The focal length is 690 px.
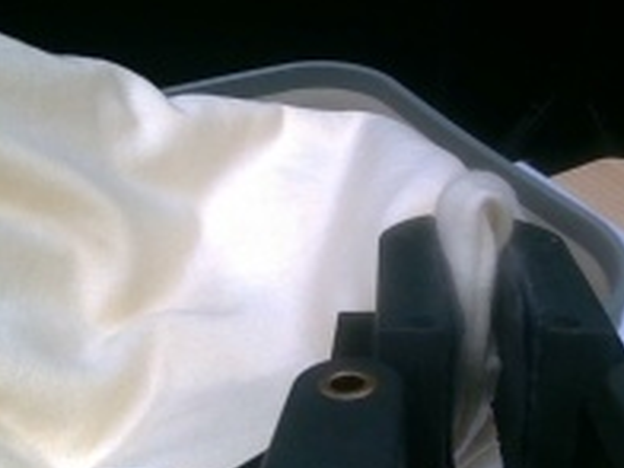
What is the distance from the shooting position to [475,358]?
0.282ft

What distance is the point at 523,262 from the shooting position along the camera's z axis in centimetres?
8.5

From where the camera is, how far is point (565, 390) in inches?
2.78

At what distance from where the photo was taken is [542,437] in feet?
0.237

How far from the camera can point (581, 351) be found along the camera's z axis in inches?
2.75

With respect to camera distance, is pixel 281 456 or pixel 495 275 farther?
pixel 495 275

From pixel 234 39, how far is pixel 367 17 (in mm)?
227

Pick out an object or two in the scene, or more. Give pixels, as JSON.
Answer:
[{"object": "garment", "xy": [87, 294]}]

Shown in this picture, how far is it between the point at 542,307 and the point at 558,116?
1363mm

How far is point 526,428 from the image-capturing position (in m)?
0.073

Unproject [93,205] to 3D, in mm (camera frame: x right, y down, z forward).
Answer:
(-50, -7, 170)

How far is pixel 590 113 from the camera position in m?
1.290

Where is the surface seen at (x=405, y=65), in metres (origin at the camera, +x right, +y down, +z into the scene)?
(0.159, -0.282, 1.155)

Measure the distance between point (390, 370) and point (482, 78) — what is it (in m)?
1.266

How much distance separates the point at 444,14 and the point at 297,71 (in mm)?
888

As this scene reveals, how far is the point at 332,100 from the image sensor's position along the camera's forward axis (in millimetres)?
328

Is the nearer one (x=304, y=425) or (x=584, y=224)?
(x=304, y=425)

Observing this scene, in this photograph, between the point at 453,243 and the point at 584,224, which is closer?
the point at 453,243
